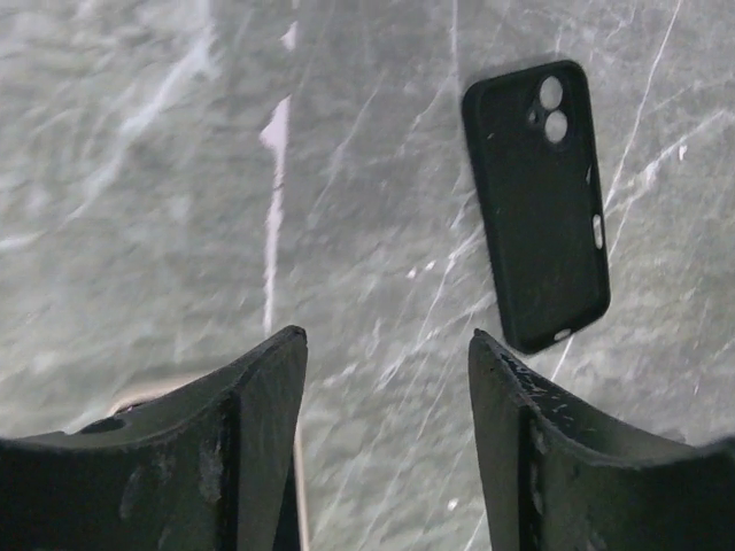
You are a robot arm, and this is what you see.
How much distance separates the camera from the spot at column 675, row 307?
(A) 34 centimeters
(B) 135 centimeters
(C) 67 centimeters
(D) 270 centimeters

A

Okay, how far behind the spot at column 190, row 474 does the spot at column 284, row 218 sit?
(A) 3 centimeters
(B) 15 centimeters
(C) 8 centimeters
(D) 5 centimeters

B

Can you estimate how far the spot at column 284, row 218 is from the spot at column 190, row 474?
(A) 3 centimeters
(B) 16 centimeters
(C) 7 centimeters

B

